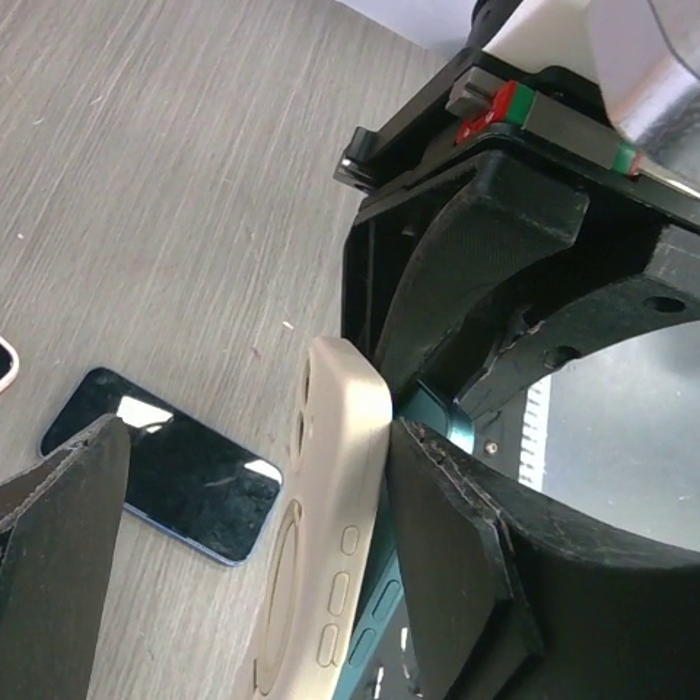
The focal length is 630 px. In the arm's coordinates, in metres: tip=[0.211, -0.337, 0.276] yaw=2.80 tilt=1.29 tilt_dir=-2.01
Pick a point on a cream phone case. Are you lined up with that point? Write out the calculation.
Cream phone case: at (343, 414)
Spot straight below the gripper: (131, 542)
Error right in the picture ≈ 0.017 m
Error up in the picture ≈ 0.003 m
Picture right, in the arm's axes = (cos(yaw), sin(yaw)) = (cos(2.80), sin(2.80)) = (-0.942, 0.335)
Picture up, in the arm's axes = (-sin(yaw), cos(yaw)) = (-0.335, -0.942)
Move = error right × picture right + error up × picture up = 0.017 × (-0.942, 0.335) + 0.003 × (-0.335, -0.942) = (-0.017, 0.003) m
Target = tip + move = (0.211, -0.337) + (-0.017, 0.003) = (0.194, -0.334) m
Length of the move = √((-0.017)² + 0.003²) = 0.017 m
Lined up (within 0.02 m)? 0.017 < 0.02, so yes
